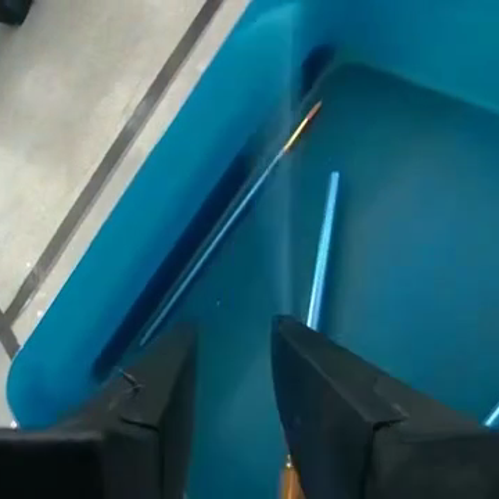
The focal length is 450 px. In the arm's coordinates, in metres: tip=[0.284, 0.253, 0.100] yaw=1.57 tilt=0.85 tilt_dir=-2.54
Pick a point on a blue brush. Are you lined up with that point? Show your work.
Blue brush: at (313, 312)
Going straight down, the gripper lands at: (355, 362)
Error right in the image ≈ -0.016 m
Error up in the image ≈ 0.024 m
Image right, in the arm's axes = (cos(yaw), sin(yaw)) = (cos(1.57), sin(1.57)) = (0.001, 1.000)
Image up, in the arm's axes = (-sin(yaw), cos(yaw)) = (-1.000, 0.001)
Move = error right × image right + error up × image up = -0.016 × (0.001, 1.000) + 0.024 × (-1.000, 0.001) = (-0.024, -0.016) m
New position = tip + move = (0.284, 0.253) + (-0.024, -0.016) = (0.260, 0.237) m
Distance to move = √((-0.024)² + (-0.016)²) = 0.029 m
Lined up (within 0.02 m)? 0.029 ≥ 0.02, so no
